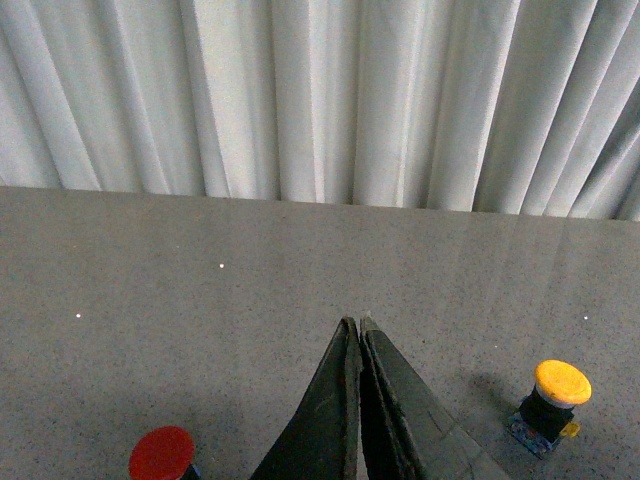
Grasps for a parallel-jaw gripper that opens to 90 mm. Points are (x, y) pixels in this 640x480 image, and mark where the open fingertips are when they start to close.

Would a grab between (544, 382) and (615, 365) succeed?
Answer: No

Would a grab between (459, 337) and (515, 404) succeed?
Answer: No

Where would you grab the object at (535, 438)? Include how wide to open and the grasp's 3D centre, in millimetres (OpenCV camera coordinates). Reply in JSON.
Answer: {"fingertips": [[519, 368], [592, 450]], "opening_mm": 75, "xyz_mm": [178, 122, 304]}

